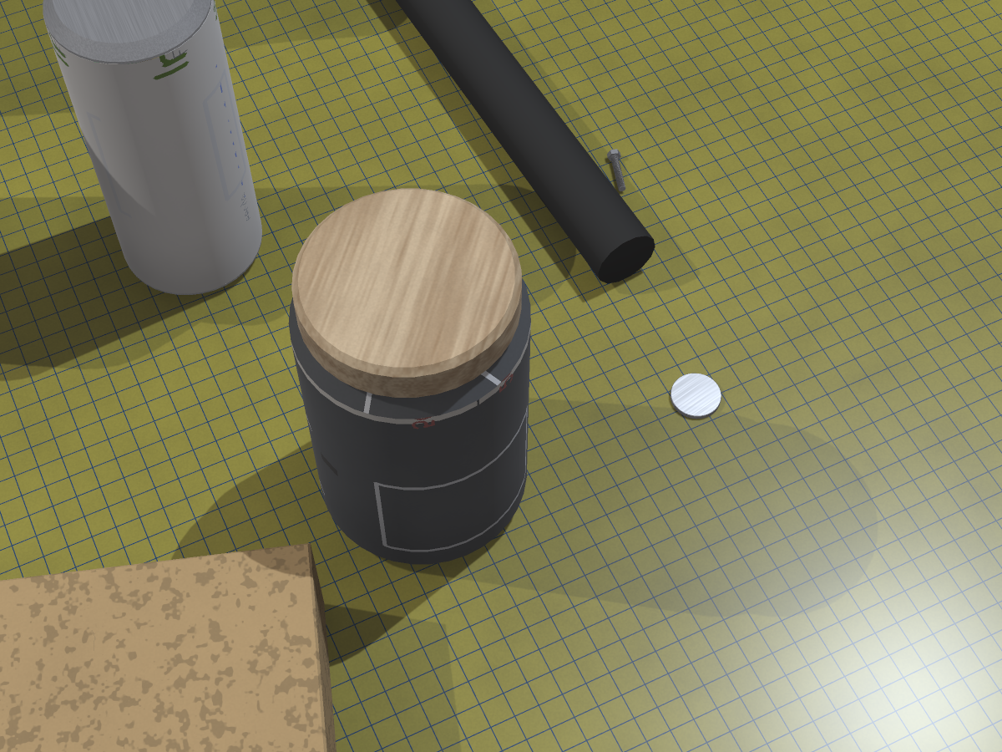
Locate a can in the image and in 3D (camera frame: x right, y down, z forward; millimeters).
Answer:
[162, 135], at (-110, -78, 526)

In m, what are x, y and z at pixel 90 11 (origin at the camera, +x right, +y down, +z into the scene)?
(-0.127, -0.113, 0.501)

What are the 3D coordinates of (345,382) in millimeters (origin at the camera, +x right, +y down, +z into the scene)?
(-44, 2, 458)

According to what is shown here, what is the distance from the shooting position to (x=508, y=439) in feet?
1.642

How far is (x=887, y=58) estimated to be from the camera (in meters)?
0.669

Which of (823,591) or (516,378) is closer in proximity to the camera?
(516,378)

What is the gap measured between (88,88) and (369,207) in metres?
0.106

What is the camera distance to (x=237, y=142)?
562mm

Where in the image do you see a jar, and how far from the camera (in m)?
(414, 372), 0.446 m

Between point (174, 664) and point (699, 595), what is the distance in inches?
6.93

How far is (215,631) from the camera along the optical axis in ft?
1.594

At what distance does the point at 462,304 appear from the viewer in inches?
17.96

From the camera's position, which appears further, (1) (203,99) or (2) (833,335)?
(2) (833,335)

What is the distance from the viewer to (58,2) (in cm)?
50.3

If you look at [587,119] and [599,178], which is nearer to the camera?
[599,178]

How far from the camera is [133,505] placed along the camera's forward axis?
1.841ft

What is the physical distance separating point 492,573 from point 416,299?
0.421 feet

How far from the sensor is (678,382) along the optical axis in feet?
1.919

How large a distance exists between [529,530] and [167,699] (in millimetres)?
142
